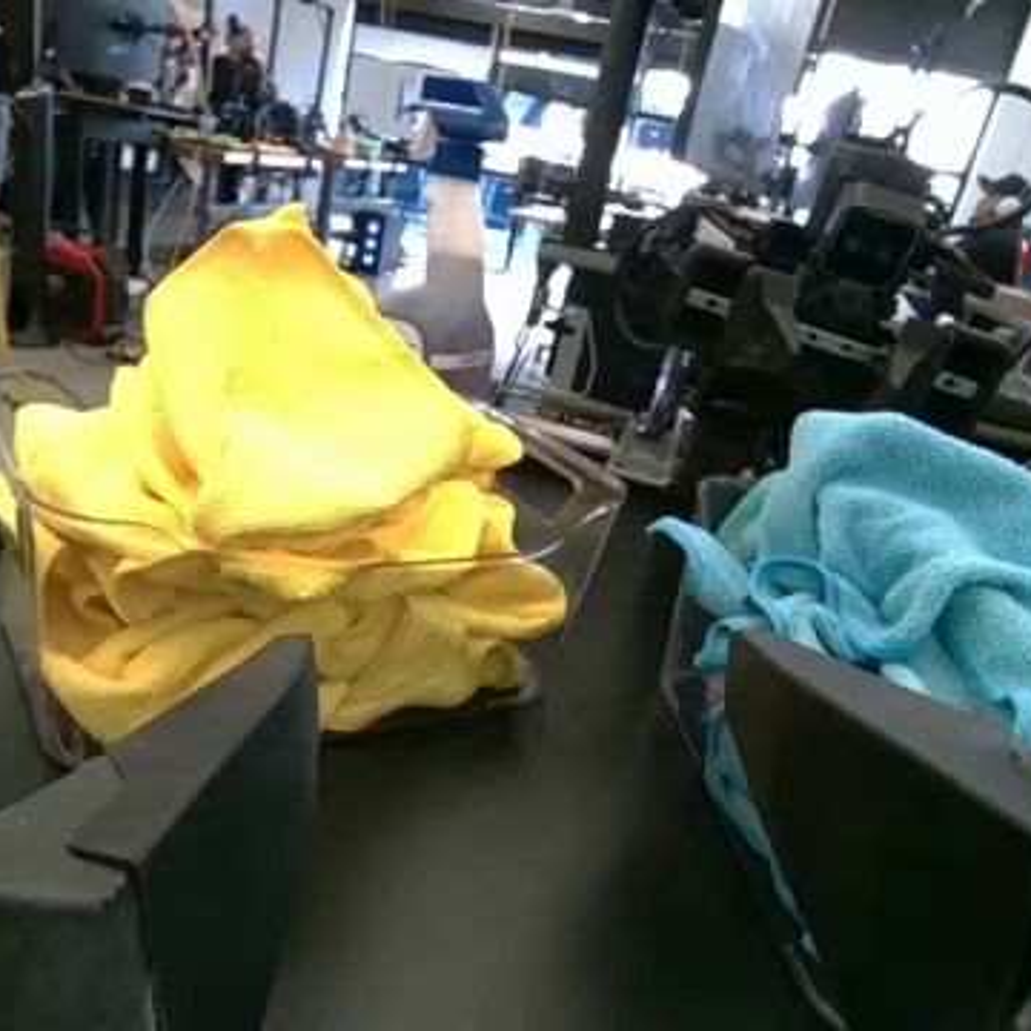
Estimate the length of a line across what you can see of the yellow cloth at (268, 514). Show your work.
True span ≈ 19.1 cm
Endpoints: (191, 258), (333, 730)
Span in pixels = √((333 - 191)² + (730 - 258)²) = 493 px
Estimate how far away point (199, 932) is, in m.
0.071
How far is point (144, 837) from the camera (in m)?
0.061
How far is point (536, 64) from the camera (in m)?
4.214
